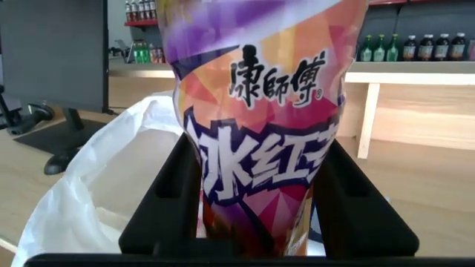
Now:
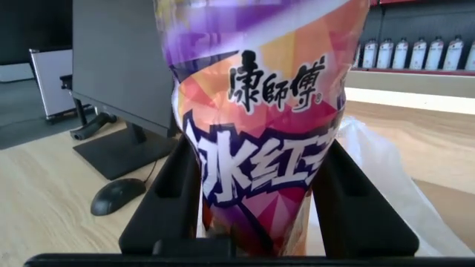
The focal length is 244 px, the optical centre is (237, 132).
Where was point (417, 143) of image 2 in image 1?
hidden
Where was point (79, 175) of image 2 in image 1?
[24, 156]
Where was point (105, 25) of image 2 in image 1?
[39, 33]
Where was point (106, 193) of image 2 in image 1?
[54, 159]
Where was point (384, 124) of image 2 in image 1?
hidden
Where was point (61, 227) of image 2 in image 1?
[18, 185]
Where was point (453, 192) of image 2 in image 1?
hidden
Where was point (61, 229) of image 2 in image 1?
[18, 186]
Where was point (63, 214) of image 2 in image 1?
[17, 178]
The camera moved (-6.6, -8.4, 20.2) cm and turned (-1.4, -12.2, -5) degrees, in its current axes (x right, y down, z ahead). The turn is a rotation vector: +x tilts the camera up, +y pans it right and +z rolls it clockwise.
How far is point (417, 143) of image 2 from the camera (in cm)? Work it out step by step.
In image 1: hidden, so can't triangulate
Estimated depth ~ 39.8 cm
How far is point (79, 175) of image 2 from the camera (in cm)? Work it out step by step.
In image 1: (24, 156)
Lens distortion: small
Without the rotation = (24, 156) rotated by (1.4, 12.2, 5) degrees = (102, 133)
Disparity in y = 133 - 175 = -42 px
Pixels from centre = 133 - 132 = 1 px
Depth = (focal length * move down - pixels from centre * move ahead) / disparity = (244 * (-8.4) - 1 * 20.2) / (-42) = (-2049.6 - 20.2) / (-42) = -2069.8 / (-42) = 49.3 cm
